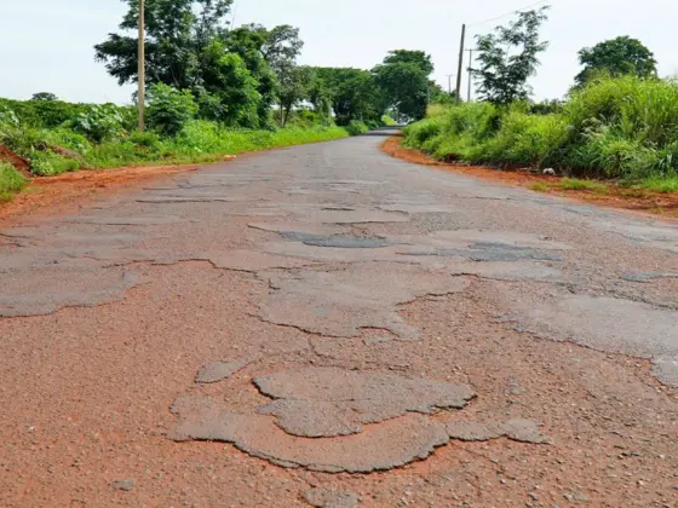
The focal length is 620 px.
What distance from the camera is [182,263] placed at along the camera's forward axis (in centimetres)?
476

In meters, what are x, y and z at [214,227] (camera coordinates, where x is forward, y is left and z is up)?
(6.24, 1.25, 0.26)

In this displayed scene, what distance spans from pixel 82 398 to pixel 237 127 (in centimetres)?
2719

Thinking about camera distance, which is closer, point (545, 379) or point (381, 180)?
point (545, 379)

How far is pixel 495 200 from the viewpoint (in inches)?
345

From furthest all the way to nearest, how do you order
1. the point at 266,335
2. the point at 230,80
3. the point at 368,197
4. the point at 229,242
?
the point at 230,80, the point at 368,197, the point at 229,242, the point at 266,335

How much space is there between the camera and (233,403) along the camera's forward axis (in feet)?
8.17

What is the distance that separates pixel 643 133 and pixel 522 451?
39.1 ft

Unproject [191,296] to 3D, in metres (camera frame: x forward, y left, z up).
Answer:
(3.89, 0.92, -0.27)

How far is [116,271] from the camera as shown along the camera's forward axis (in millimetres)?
4504

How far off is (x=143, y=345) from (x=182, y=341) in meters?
0.19

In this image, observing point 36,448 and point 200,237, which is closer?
point 36,448

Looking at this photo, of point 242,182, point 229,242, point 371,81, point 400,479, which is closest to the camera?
point 400,479

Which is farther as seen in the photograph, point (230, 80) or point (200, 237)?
point (230, 80)

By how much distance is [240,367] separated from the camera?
2.83m

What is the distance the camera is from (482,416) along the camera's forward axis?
7.93 ft

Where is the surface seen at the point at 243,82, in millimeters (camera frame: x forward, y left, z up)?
(28147, 4304, 7754)

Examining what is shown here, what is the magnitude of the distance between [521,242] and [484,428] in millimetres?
3592

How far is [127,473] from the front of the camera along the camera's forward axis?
6.57 ft

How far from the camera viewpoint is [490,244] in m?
5.52

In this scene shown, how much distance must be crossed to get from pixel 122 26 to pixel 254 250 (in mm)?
30566

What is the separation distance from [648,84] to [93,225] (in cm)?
1238

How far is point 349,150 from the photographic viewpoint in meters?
25.5
